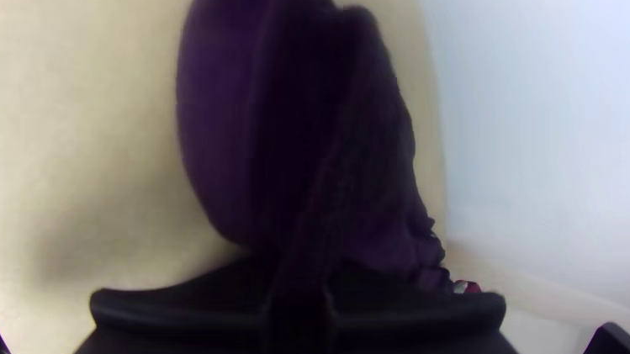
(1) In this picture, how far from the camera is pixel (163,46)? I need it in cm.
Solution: around 7.4 cm
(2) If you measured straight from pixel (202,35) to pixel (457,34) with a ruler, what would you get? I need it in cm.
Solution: around 37.5 cm
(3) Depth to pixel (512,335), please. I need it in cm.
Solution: around 147.4 cm
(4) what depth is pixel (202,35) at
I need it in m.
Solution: around 0.084 m
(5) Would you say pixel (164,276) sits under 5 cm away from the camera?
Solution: no
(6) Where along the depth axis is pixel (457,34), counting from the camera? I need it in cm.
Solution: around 33.3 cm
